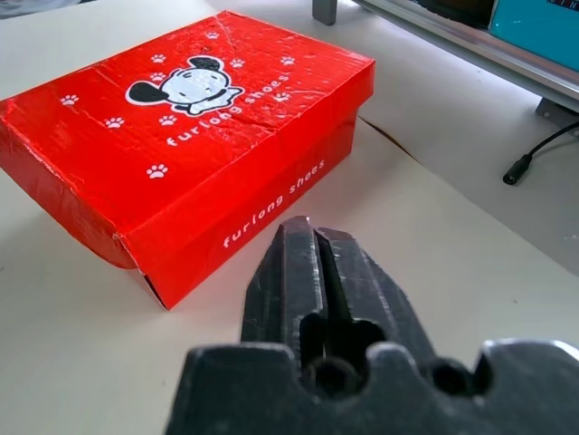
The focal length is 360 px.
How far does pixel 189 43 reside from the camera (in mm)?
266

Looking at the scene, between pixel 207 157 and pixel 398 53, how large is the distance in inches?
12.89

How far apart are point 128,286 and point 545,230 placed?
0.280 meters

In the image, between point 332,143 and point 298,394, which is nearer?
point 298,394

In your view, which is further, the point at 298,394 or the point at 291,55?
the point at 291,55

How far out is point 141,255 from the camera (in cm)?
15.8

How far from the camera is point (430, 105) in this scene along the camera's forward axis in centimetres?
34.4

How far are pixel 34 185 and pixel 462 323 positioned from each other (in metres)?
0.255

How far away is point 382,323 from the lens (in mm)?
65

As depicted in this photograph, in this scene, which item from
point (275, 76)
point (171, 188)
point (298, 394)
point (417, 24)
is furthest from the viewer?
point (417, 24)

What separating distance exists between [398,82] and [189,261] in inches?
11.59

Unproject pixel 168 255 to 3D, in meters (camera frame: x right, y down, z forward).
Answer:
(-0.056, 0.018, 0.172)

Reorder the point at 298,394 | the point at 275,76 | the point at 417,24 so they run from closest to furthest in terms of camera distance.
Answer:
the point at 298,394, the point at 275,76, the point at 417,24

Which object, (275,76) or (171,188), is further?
(275,76)

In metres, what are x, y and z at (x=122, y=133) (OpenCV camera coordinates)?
(-0.090, -0.046, 0.196)

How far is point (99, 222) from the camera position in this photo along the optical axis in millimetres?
159

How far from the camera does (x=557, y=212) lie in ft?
0.826

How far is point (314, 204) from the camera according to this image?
262mm

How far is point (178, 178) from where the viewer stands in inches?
6.76

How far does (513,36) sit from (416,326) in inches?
11.73

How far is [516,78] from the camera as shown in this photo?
0.280 meters

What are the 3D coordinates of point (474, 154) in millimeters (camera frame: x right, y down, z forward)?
(158, -52, 295)

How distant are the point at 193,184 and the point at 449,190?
0.195 m
